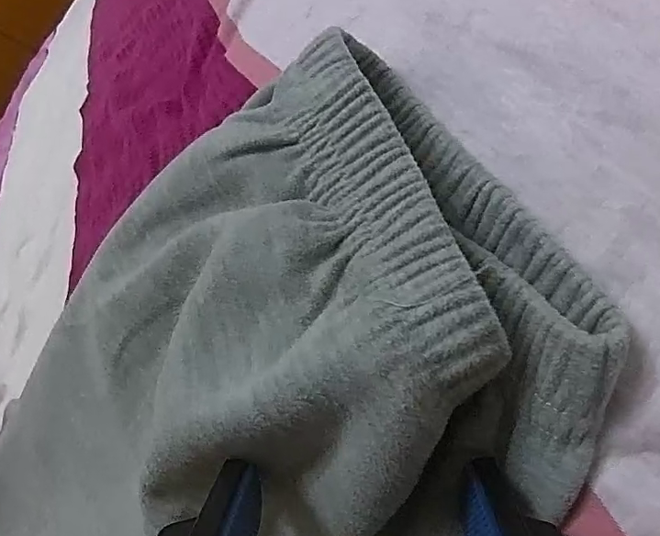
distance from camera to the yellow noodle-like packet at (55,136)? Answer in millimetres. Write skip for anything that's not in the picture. skip
Find the depth of the surface at (285,339). Answer in millimetres. 120
which of the ribbed waistband at (408,191) and the surface at (40,383) does the camera see from farther away
Write skip for anything that's not in the picture. surface at (40,383)
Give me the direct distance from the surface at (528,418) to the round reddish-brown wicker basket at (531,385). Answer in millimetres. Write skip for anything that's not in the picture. skip
